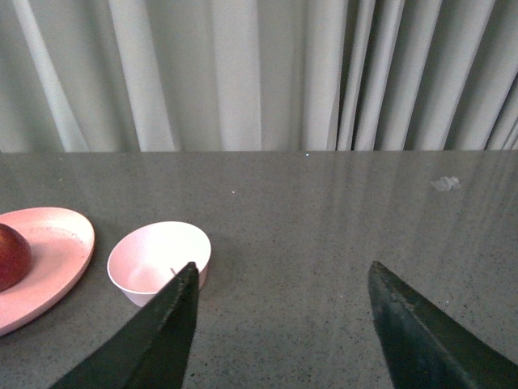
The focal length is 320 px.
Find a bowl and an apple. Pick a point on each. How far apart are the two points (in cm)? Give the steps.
Bowl: at (144, 261), depth ≈ 42.4 cm
Apple: at (14, 249), depth ≈ 38.5 cm
Offset in the image plane ≈ 14.5 cm
Depth offset = 42.4 − 38.5 = 3.9 cm
Total distance = √(offset in the image plane² + depth offset²) = √(14.5² + 3.9²) = 15.0 cm
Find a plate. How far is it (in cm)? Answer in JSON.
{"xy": [58, 234], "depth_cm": 47.4}
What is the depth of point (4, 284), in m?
0.379
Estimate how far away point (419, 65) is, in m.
0.593
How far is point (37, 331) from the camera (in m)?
0.345
